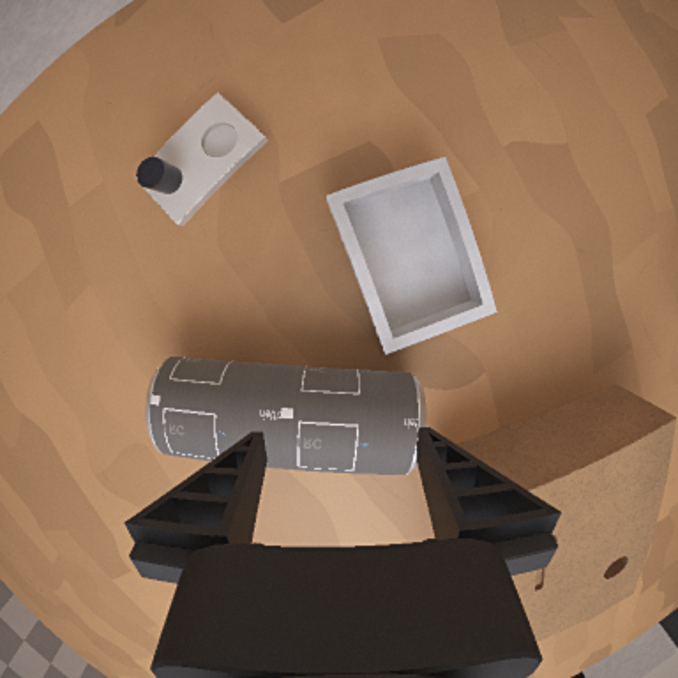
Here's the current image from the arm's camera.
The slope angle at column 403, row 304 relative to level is 0 degrees.
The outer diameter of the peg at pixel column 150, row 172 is 16 mm.
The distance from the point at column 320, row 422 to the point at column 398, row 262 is 90 mm.
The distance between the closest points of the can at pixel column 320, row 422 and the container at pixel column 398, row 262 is 9 mm.
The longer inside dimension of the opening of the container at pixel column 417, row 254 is 69 mm.
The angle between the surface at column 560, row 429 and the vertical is 0 degrees.
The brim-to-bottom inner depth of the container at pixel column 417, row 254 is 18 mm.
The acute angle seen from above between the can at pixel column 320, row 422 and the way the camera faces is 84 degrees.
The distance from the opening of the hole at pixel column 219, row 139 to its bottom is 5 mm.
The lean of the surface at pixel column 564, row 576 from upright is 90 degrees.
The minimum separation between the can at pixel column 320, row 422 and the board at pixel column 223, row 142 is 70 mm.
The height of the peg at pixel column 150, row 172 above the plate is 23 mm.
